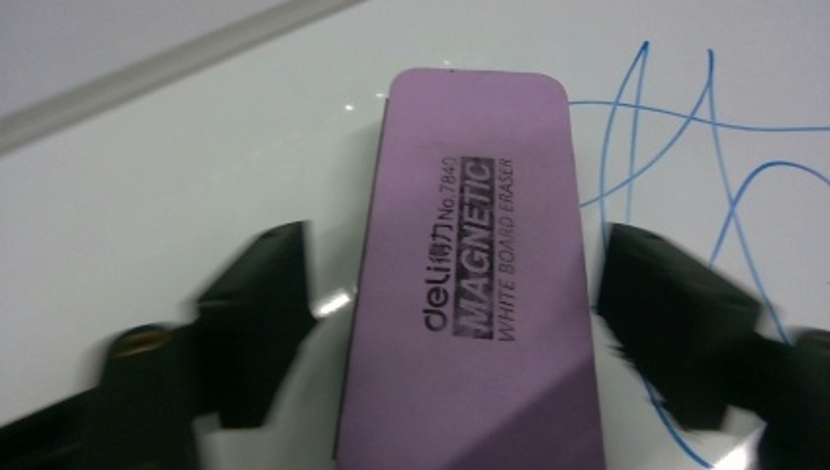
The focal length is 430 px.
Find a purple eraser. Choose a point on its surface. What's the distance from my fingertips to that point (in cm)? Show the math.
Where the fingertips would meet: pixel (453, 259), depth ≈ 11.2 cm
Purple eraser: pixel (470, 392), depth ≈ 7.6 cm
Ahead = object depth - fingertip depth = 7.6 - 11.2 = -3.6 cm
Right of the fingertips ≈ 0.0 cm
Down from the fingertips ≈ 2.2 cm
Distance = √(ahead² + right² + down²) = √((-3.6)² + 0.0² + 2.2²) = 4.2 cm
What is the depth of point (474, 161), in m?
0.096
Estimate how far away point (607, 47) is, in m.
0.166
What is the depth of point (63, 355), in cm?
11.6
